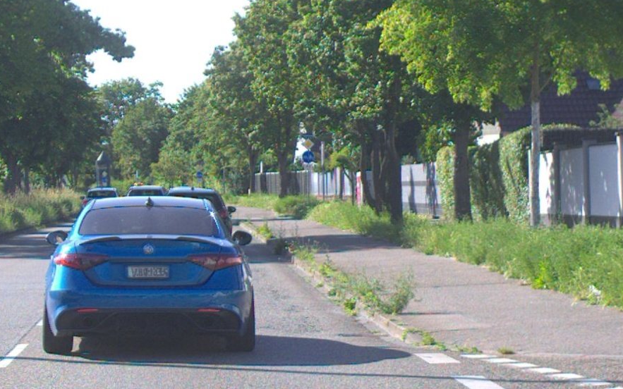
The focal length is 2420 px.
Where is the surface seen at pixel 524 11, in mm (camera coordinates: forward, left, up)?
(38366, -3362, 2871)

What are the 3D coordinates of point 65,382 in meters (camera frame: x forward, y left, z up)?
(18.47, 1.88, -1.43)

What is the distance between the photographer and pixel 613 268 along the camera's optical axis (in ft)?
91.2

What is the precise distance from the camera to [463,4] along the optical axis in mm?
38566

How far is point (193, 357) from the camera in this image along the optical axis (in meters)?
21.0

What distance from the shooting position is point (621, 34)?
127 feet

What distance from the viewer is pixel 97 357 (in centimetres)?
2105

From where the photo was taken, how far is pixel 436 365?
65.5 feet

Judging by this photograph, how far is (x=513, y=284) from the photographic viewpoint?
108 feet

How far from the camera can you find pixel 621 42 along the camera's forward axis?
39.1 meters

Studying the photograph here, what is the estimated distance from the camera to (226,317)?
1996 cm

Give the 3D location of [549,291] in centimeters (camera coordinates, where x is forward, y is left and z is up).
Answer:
(3092, -303, -122)
